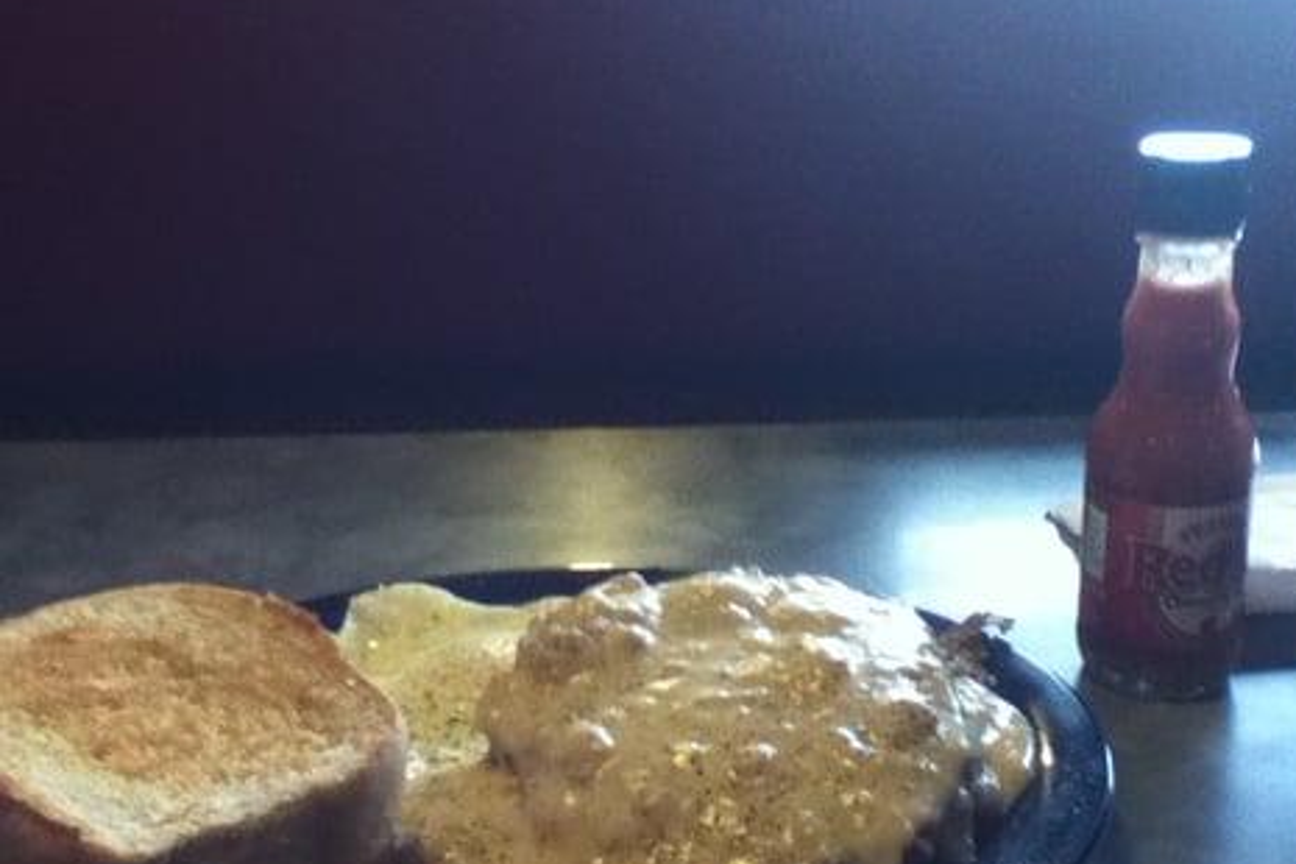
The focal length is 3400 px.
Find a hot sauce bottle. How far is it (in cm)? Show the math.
Pixel: (1174, 438)
Endpoints: (1152, 695), (1197, 132)
Size in the image = sqrt((1197 - 1152)^2 + (695 - 132)^2) = 565 px
True size: about 14.4 cm
Depth = focal length * true size / size in the image = 3400 * 14.4 / 565 = 86.7 cm
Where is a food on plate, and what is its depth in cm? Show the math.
Pixel: (670, 784)
Endpoints: (419, 834), (1015, 712)
Size in the image = sqrt((1015 - 419)^2 + (834 - 712)^2) = 608 px
True size: about 13.9 cm
Depth = focal length * true size / size in the image = 3400 * 13.9 / 608 = 77.7 cm
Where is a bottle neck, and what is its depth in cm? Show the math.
Pixel: (1183, 319)
Endpoints: (1174, 397), (1188, 238)
Size in the image = sqrt((1188 - 1174)^2 + (397 - 238)^2) = 160 px
True size: about 4.1 cm
Depth = focal length * true size / size in the image = 3400 * 4.1 / 160 = 87.1 cm
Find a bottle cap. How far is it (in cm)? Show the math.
Pixel: (1194, 185)
Endpoints: (1135, 204), (1252, 154)
Size in the image = sqrt((1252 - 1135)^2 + (204 - 154)^2) = 127 px
True size: about 3.1 cm
Depth = focal length * true size / size in the image = 3400 * 3.1 / 127 = 83.0 cm
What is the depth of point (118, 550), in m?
1.019
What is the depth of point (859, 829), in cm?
76.0
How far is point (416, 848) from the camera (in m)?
0.786
